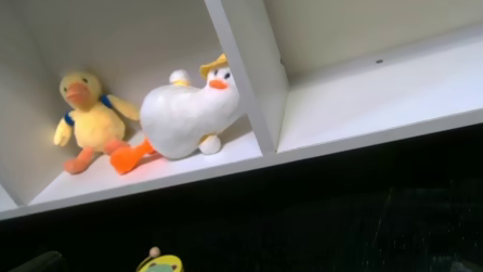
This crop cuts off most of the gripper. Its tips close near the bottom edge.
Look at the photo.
Measured left/right from the fingertips, the white goose plush at [187, 113] sits 0.053 m to the left.
Measured left/right from the fingertips, the yellow plush duck at [93, 120] sits 0.193 m to the left.
Measured left/right from the fingertips, the small rattle drum at [160, 269] sits 0.082 m to the left.
To bring the jaws onto the small rattle drum at [160, 269] vertically in the wrist view, the gripper should travel 0.202 m down.
Ignoring sideways offset, the yellow plush duck at [93, 120] is ahead of the fingertips along the tool axis by 0.347 m.
The approach-axis offset between the TCP and the white goose plush at [187, 113] is 0.246 m.
